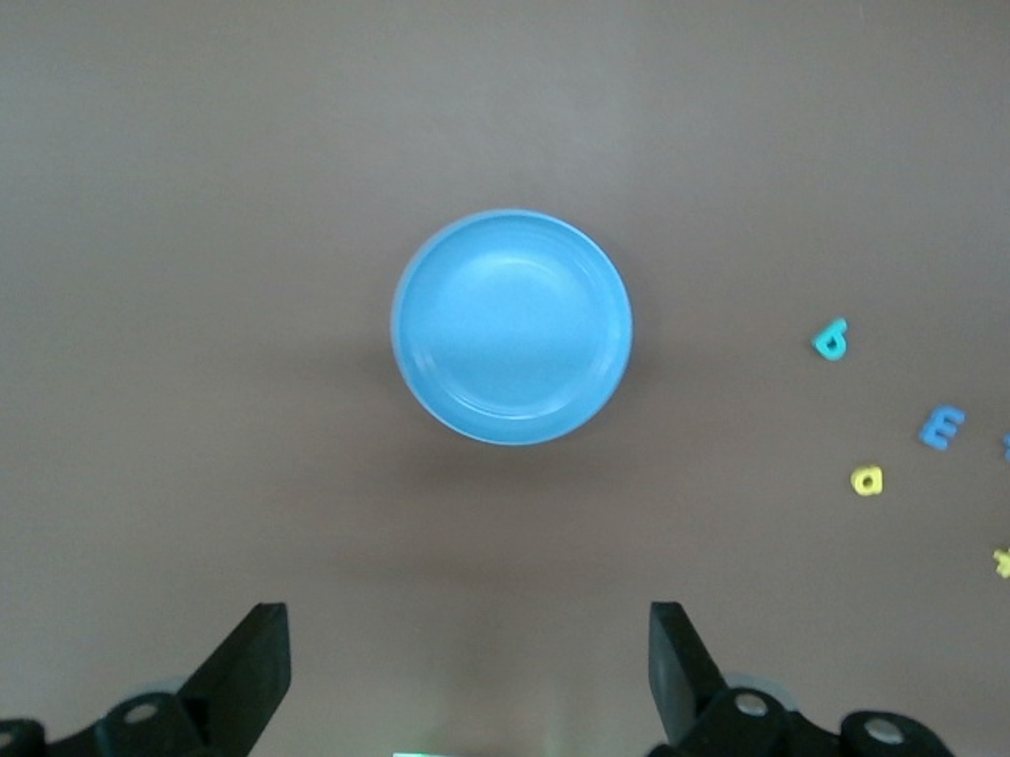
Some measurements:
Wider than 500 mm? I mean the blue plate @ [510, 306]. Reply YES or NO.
NO

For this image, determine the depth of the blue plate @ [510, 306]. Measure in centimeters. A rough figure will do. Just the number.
52

